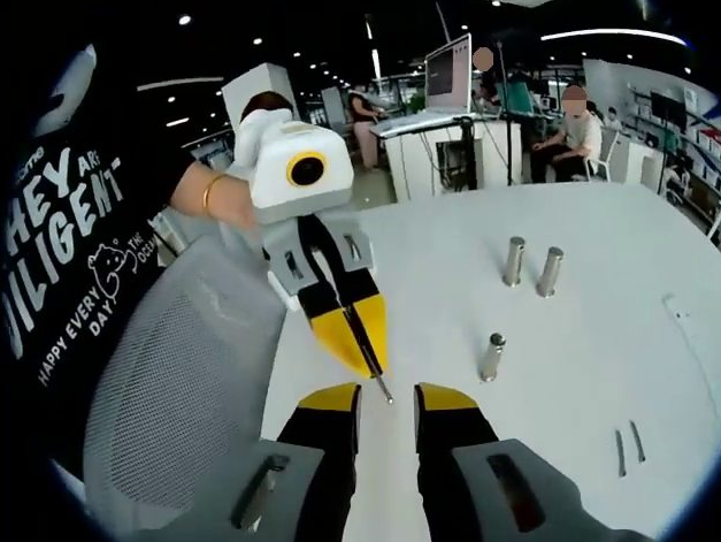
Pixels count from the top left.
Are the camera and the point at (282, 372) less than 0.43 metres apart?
yes
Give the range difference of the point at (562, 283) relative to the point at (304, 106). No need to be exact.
-3.92 metres
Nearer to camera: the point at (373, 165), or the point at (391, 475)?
the point at (391, 475)
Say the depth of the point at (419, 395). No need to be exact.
0.09 metres
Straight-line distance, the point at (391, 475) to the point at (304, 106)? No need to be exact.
5.54 metres
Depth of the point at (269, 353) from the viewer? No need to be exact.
0.31 metres
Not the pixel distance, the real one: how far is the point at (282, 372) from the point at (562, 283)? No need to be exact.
0.38 metres
